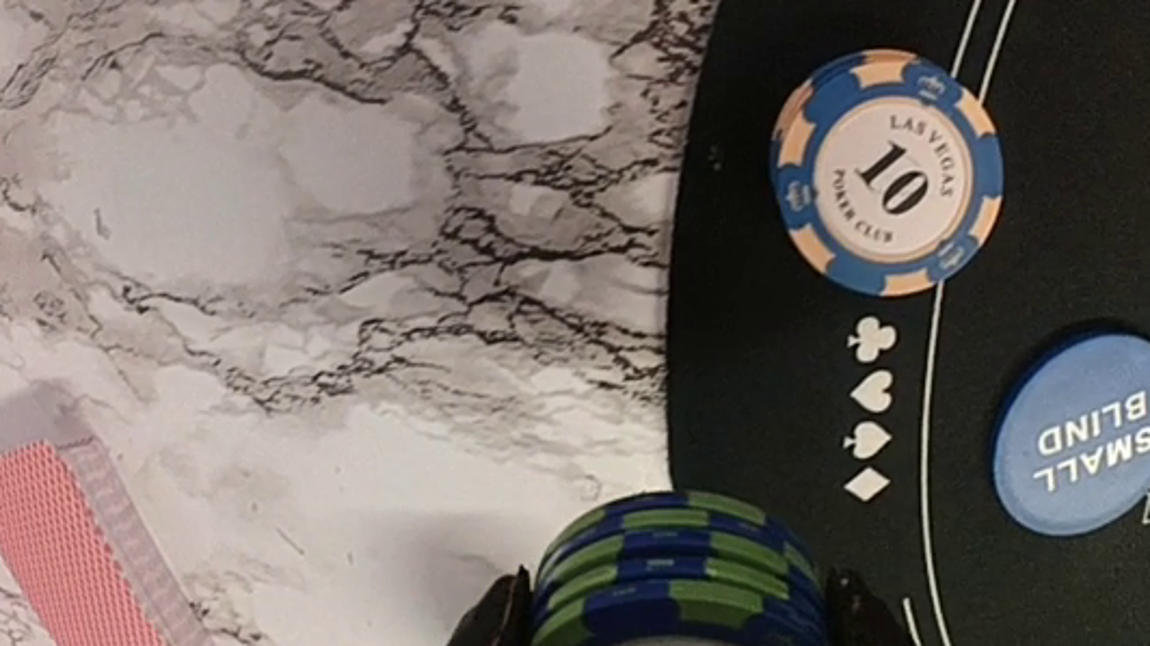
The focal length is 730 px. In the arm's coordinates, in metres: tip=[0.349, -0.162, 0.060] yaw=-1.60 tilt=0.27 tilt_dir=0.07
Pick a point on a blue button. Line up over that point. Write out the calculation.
Blue button: at (1088, 433)
Where the gripper would land: (680, 609)
Error right in the picture ≈ 0.087 m
Error up in the picture ≈ 0.002 m
Picture right, in the arm's axes = (cos(yaw), sin(yaw)) = (cos(-1.60), sin(-1.60)) = (-0.029, -1.000)
Picture up, in the arm's axes = (-sin(yaw), cos(yaw)) = (1.000, -0.029)
Move = error right × picture right + error up × picture up = 0.087 × (-0.029, -1.000) + 0.002 × (1.000, -0.029) = (-0.001, -0.087) m
Target = tip + move = (0.349, -0.162) + (-0.001, -0.087) = (0.348, -0.249) m
Length of the move = √((-0.001)² + (-0.087)²) = 0.087 m
Lined up before the move (within 0.02 m)? 0.087 ≥ 0.02, so no
